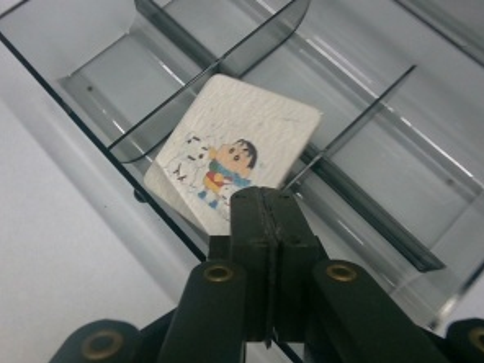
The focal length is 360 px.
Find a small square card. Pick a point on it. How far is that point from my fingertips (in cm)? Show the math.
Where the fingertips would meet: at (256, 216), depth ≈ 11.2 cm
Small square card: at (242, 134), depth ≈ 13.3 cm
Ahead = object depth − fingertip depth = 13.3 − 11.2 = 2.1 cm
Right of the fingertips ≈ -0.3 cm
Down from the fingertips ≈ -2.9 cm
Distance = √(ahead² + right² + down²) = √(2.1² + (-0.3)² + (-2.9)²) = 3.6 cm
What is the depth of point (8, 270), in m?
0.153
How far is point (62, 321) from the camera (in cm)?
14.7
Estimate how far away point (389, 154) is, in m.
0.164
